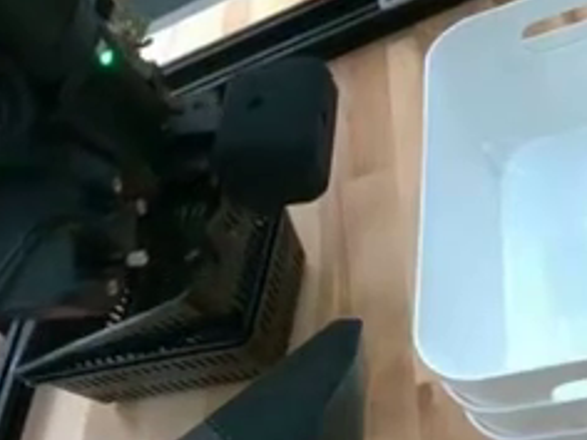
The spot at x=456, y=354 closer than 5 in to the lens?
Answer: no
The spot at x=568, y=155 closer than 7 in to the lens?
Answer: no
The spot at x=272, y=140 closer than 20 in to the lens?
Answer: yes
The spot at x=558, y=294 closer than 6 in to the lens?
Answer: no
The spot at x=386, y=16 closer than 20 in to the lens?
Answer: no
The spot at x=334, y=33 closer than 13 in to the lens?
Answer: no
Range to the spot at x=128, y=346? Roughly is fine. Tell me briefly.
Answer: Close to 18 in.
